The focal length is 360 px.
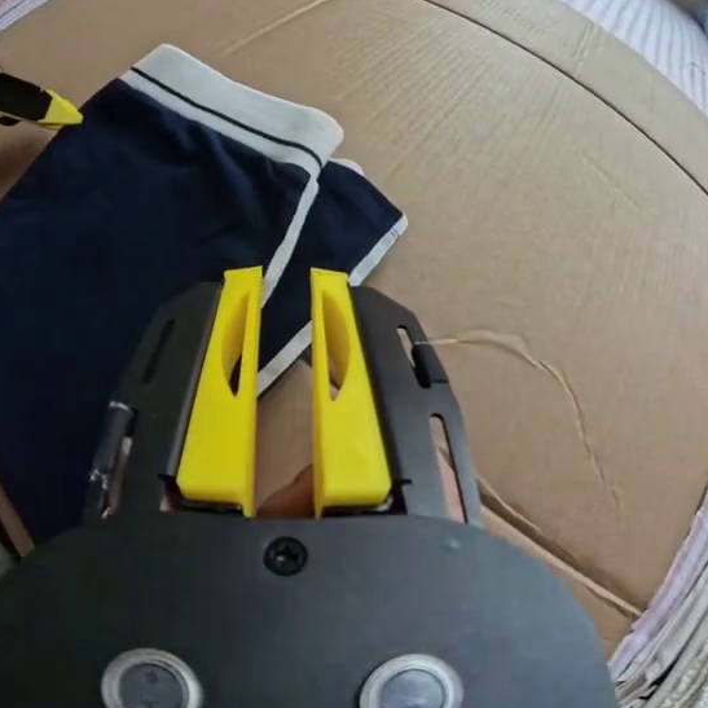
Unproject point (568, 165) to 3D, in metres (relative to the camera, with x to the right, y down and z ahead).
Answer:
(0.275, -0.211, 0.373)

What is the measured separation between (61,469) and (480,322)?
0.359 metres

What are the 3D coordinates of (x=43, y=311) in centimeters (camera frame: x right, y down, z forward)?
(-25.8, -2.4, 23.1)

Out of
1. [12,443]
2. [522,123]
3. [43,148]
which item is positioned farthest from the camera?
[522,123]

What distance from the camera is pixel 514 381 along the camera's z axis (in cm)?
30.1

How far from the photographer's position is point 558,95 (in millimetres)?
408

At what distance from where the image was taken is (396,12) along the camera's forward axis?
0.419 m

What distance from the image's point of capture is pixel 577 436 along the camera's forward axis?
29.7 cm

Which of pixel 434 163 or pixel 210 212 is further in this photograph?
pixel 434 163

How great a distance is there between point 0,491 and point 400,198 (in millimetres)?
456

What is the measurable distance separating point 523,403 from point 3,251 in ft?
1.633

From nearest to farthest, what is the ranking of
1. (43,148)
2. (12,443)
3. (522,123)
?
(12,443) → (43,148) → (522,123)

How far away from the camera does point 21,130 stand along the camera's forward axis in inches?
10.68

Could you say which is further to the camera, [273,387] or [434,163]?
[434,163]

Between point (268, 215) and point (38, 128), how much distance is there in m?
0.361

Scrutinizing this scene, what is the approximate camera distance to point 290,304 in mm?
262

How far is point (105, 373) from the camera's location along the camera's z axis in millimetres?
233

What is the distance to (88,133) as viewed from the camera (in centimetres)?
25.6

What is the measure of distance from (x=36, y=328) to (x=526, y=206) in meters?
0.485

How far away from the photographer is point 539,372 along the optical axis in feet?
1.002

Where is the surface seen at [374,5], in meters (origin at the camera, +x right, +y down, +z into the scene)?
(0.065, -0.554, 0.419)

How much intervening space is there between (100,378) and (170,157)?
0.203m
